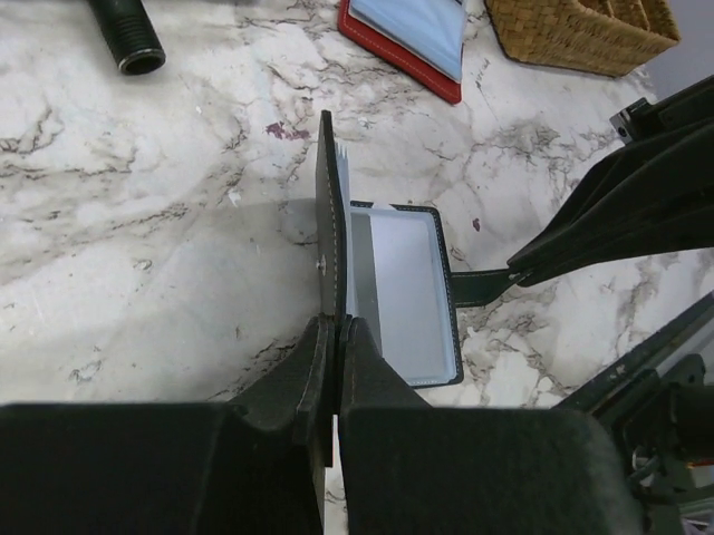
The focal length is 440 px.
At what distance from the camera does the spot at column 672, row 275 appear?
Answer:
roughly 483mm
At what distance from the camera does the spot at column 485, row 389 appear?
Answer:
roughly 276mm
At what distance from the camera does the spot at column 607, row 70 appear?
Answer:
roughly 466mm
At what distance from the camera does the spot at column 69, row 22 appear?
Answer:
roughly 181mm
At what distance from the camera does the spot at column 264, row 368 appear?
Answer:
roughly 197mm
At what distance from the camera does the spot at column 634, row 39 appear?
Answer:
roughly 417mm
